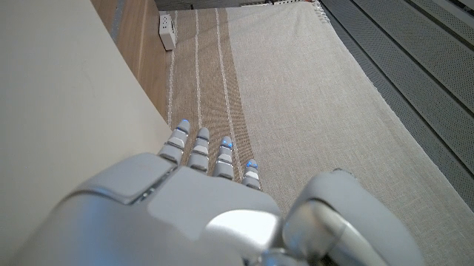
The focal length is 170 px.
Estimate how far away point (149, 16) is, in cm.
60.0
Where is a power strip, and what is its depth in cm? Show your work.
Position in the image: (168, 31)
Edges: (164, 15), (169, 50)
Span in the image = √((169 - 164)² + (50 - 15)²) = 35 px
Real span ≈ 15.3 cm
Depth = focal length × real span / span in the image = 170 × 15.3 / 35 = 74.3 cm
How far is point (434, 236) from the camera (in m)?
0.430
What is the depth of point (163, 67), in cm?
65.9
